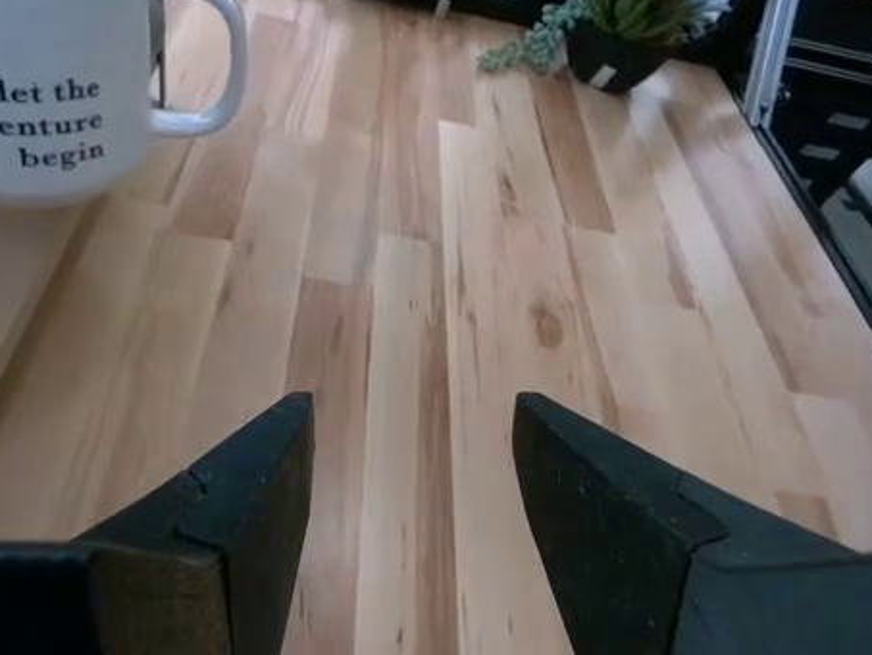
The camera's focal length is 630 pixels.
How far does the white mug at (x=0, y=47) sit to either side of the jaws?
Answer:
Roughly 5.0 inches left for the white mug at (x=0, y=47).
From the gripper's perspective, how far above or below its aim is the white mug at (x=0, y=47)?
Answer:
A correction of 2.7 inches up.
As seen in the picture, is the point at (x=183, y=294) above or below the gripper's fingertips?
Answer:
In the picture, the point at (x=183, y=294) is above the gripper's fingertips.
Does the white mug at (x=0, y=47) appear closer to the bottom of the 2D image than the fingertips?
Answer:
No.
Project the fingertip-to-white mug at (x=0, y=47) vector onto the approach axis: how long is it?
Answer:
4.7 inches along the approach axis.
